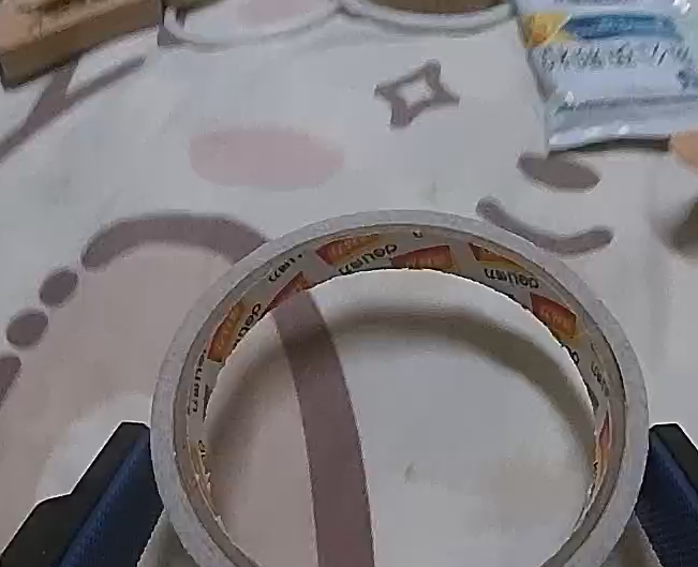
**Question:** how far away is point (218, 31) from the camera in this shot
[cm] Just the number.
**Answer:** 24.3

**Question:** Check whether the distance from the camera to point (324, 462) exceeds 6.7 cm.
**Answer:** Yes.

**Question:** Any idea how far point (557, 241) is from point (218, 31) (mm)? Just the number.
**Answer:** 158

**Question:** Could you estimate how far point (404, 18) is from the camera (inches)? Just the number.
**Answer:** 8.9

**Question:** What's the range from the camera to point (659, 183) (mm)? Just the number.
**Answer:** 173

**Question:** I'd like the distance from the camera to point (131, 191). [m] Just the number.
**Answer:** 0.191

